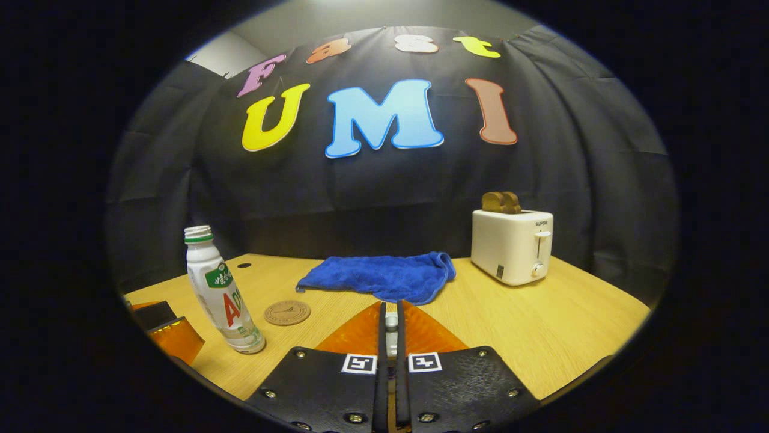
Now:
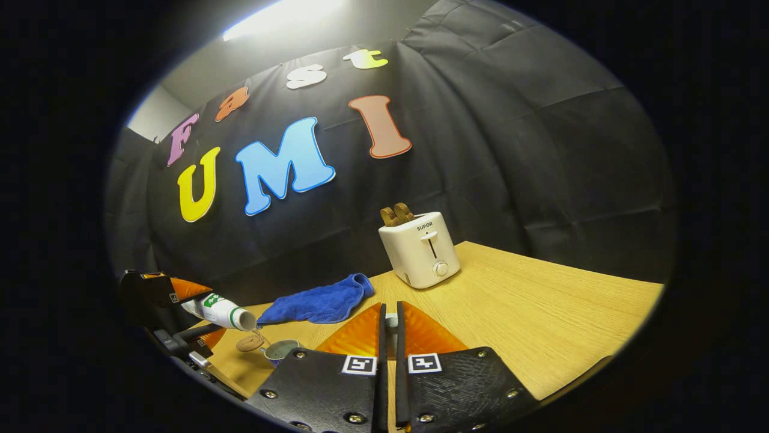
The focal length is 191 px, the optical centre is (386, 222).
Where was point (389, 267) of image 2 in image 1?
[467, 253]
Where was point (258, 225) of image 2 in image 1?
[335, 170]
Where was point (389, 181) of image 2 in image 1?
[489, 167]
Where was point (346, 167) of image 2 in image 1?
[452, 139]
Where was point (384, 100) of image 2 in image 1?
[499, 89]
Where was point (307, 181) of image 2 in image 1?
[410, 140]
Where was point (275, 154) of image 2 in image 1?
[378, 103]
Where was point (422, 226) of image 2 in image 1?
[539, 222]
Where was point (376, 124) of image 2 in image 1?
[490, 108]
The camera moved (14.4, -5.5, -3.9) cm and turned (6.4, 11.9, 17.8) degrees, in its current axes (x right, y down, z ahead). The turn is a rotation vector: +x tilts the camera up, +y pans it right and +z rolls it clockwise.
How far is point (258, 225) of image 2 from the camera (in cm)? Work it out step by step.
Same point in image 1: (335, 170)
Lens distortion: too large to triangulate
Depth ≈ 57.3 cm
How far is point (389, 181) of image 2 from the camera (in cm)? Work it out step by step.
Same point in image 1: (489, 167)
Lens distortion: too large to triangulate
Depth ≈ 64.0 cm
